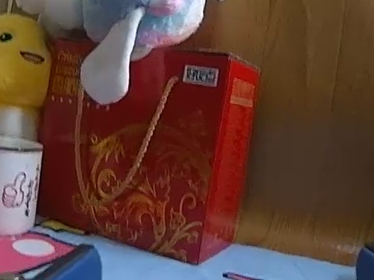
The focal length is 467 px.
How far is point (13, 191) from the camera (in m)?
0.394
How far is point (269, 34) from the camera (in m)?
0.541
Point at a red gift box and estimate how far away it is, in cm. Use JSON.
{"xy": [154, 151], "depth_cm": 44.2}
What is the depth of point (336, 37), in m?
0.521
